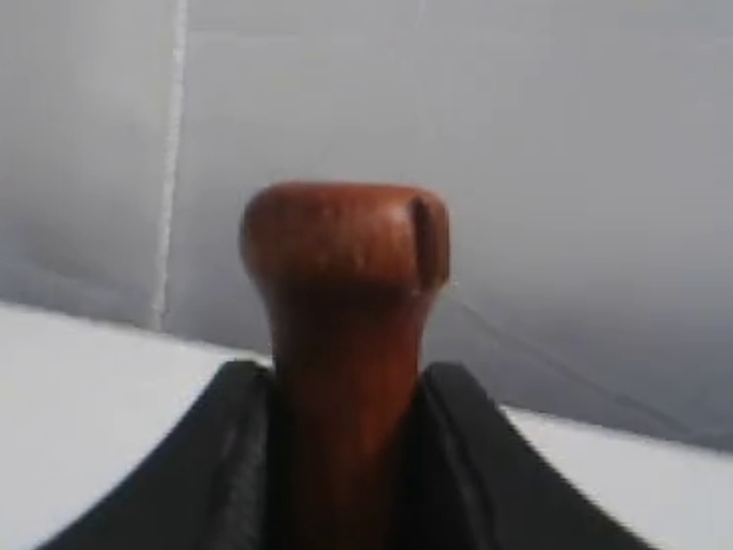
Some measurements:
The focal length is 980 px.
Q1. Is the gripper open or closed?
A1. The gripper looks closed around something between its fingers.

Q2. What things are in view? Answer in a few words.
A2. A reddish-brown object with a rounded top, dark gripper fingers, a white surface, a grey background

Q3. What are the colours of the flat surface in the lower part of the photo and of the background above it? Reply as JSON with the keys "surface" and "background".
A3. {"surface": "white", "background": "grey"}

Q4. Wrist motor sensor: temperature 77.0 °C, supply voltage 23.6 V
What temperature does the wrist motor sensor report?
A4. The wrist motor sensor reports a temperature of 77.0 °C.

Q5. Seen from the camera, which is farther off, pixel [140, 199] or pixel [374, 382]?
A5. Pixel [140, 199].

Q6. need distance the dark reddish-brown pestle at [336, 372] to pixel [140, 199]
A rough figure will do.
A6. 18 inches.

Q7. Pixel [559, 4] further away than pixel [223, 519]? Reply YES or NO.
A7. YES.

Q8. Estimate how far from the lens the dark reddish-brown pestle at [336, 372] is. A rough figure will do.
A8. 4 inches.

